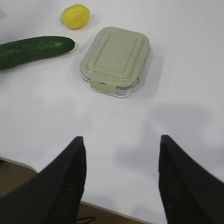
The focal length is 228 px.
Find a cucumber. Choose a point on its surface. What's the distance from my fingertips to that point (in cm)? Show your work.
Where the fingertips would meet: at (121, 152), depth ≈ 12.1 cm
Cucumber: at (27, 51), depth ≈ 42.9 cm
Ahead = object depth − fingertip depth = 42.9 − 12.1 = 30.8 cm
Right of the fingertips ≈ -17.9 cm
Down from the fingertips ≈ -12.3 cm
Straight-line distance = √(ahead² + right² + down²) = √(30.8² + (-17.9)² + (-12.3)²) = 37.7 cm
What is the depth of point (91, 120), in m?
0.39
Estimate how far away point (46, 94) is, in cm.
41.8
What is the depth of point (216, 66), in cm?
47.3
